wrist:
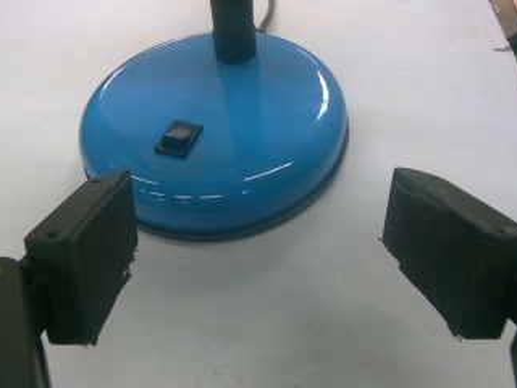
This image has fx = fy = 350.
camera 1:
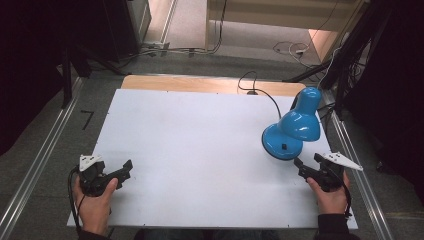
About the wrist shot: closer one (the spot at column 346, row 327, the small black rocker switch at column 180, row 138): the spot at column 346, row 327
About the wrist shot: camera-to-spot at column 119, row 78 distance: 0.189 metres
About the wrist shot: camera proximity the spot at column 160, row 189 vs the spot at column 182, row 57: the spot at column 160, row 189
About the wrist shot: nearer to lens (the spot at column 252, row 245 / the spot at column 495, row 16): the spot at column 252, row 245
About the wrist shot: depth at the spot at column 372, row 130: 0.195 metres
